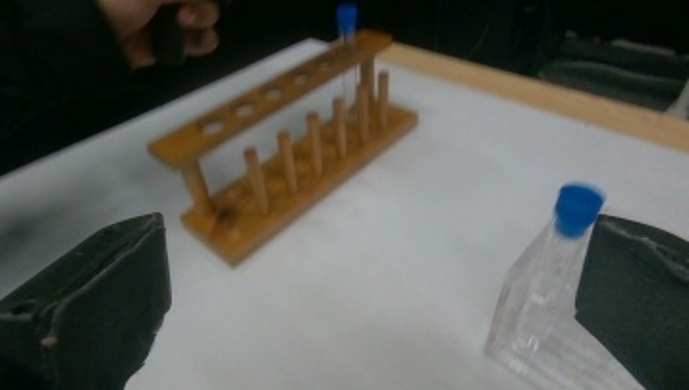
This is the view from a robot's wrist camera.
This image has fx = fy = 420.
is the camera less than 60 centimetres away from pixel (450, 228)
yes
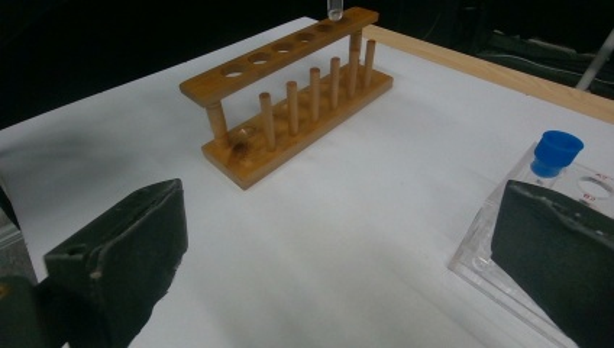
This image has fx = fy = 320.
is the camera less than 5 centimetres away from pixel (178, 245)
no
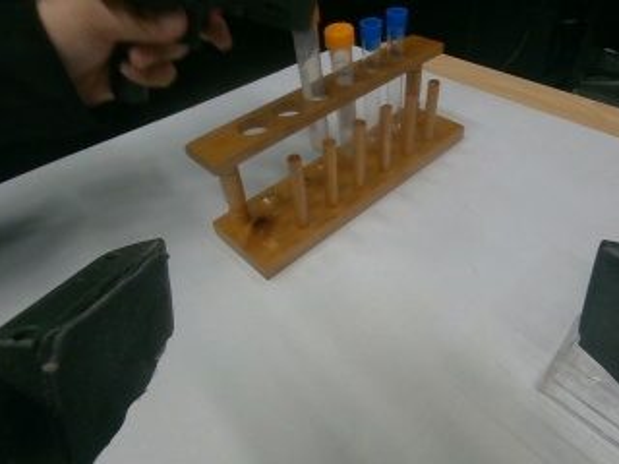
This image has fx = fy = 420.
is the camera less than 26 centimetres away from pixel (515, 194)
no
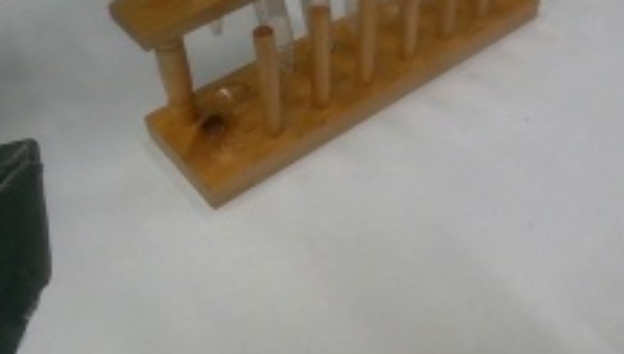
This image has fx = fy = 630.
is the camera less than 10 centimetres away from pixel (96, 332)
no
